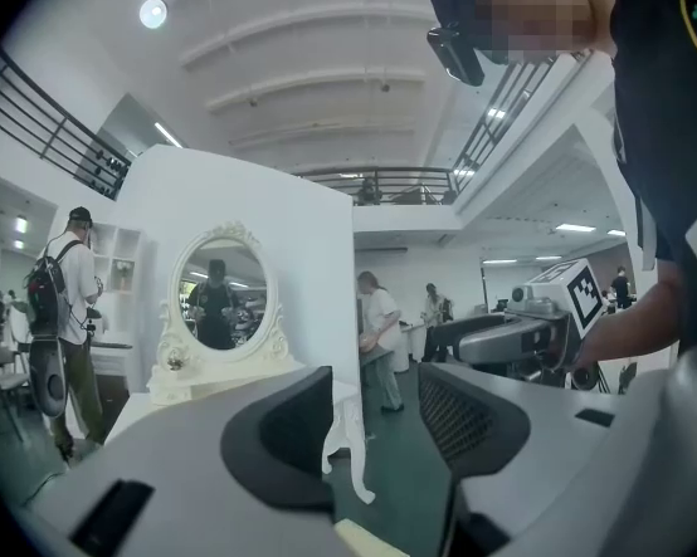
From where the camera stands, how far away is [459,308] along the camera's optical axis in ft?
11.929

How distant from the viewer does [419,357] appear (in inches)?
131.20

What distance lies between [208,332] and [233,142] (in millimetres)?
5704

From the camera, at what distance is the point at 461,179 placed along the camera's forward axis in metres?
2.726

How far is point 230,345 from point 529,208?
4058mm

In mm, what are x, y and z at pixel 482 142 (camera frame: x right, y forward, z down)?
(1852, 1933, -1943)

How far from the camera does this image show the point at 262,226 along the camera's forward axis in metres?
1.376

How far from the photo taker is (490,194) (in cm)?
185.2

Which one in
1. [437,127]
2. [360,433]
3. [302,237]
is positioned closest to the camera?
[360,433]

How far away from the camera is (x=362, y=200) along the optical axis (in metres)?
3.133

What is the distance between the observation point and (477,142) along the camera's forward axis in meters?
1.967

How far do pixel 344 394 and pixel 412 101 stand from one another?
5.106m

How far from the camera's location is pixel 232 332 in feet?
2.986

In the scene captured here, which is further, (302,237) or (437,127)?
(437,127)

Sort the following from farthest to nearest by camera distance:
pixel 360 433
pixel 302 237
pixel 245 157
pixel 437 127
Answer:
pixel 245 157 → pixel 437 127 → pixel 302 237 → pixel 360 433

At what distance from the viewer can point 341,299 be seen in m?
1.303

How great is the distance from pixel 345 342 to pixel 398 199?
2674mm

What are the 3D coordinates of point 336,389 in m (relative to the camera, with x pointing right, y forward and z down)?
(-0.065, 0.836, 0.528)

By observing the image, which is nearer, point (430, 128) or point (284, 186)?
point (284, 186)

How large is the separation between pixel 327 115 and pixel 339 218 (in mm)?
4055

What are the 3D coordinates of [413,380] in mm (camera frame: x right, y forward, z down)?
(1016, 2738, 1661)

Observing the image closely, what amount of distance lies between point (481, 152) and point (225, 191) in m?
3.142
